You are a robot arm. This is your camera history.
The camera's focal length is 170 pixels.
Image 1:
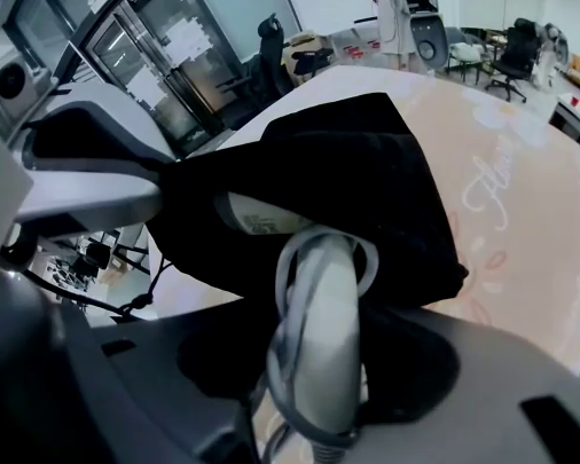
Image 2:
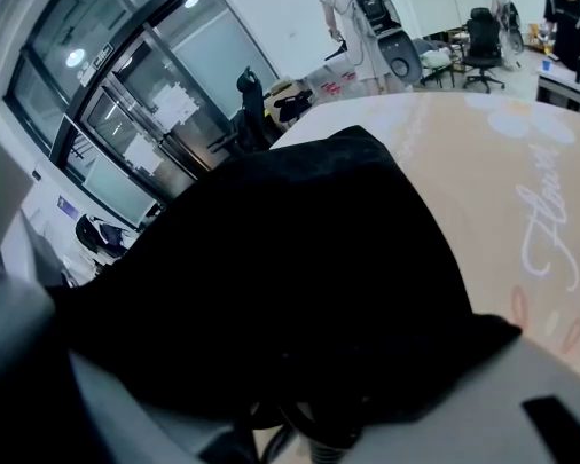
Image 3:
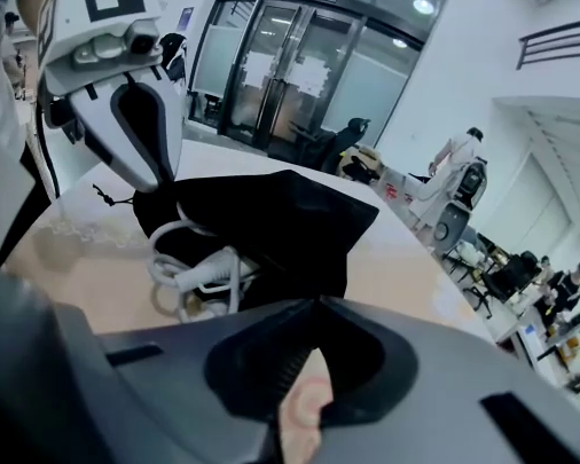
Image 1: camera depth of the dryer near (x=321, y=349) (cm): 6.9
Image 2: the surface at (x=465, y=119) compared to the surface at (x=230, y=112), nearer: surface at (x=465, y=119)
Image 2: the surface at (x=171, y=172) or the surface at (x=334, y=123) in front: surface at (x=334, y=123)
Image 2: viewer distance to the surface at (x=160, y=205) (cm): 259.2
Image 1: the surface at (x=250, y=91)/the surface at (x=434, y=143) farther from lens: surface at (x=250, y=91)
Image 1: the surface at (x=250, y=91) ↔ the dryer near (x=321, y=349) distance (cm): 153.7
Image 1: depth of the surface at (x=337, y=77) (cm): 33.3
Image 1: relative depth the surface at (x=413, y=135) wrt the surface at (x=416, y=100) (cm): -2.6
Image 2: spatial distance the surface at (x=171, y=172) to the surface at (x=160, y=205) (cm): 62.0
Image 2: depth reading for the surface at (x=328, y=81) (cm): 138.4
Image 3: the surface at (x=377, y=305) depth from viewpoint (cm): 20.2
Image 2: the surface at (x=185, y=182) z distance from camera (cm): 254.5
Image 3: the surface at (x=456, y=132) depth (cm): 141.1
